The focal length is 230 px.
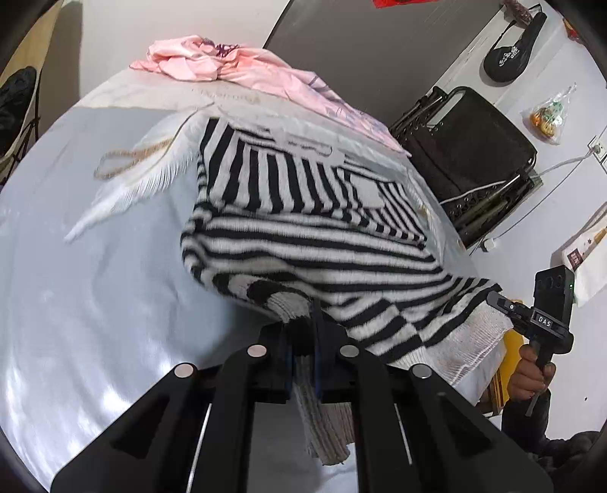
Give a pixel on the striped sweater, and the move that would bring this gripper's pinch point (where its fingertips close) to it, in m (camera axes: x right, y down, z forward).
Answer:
[304, 243], offset (0.004, -0.041, 0.143)

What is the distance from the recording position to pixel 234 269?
20.8cm

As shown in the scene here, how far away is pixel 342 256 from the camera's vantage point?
0.291 meters

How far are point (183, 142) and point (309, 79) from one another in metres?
0.546

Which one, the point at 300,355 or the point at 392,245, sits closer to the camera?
the point at 300,355

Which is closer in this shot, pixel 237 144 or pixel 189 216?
pixel 189 216

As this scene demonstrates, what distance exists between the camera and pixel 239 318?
0.627 feet

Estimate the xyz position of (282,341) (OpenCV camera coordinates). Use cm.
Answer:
(-0.7, 3.5, 8.3)

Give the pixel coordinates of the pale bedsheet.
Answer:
(95, 303)

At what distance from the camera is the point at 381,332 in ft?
0.777

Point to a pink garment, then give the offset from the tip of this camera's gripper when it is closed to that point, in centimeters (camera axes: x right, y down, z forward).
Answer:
(213,65), offset (-23.1, -52.0, 31.4)

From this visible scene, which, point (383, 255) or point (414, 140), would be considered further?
point (414, 140)

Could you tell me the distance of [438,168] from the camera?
777 millimetres

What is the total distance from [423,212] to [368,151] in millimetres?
224

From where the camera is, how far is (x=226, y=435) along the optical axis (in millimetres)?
41

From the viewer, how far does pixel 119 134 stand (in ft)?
0.797

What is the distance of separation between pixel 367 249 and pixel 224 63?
632mm

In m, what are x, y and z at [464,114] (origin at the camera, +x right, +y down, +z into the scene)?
(0.732, -0.596, 0.719)

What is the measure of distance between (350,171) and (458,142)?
770mm

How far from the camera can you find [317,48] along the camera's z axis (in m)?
0.668
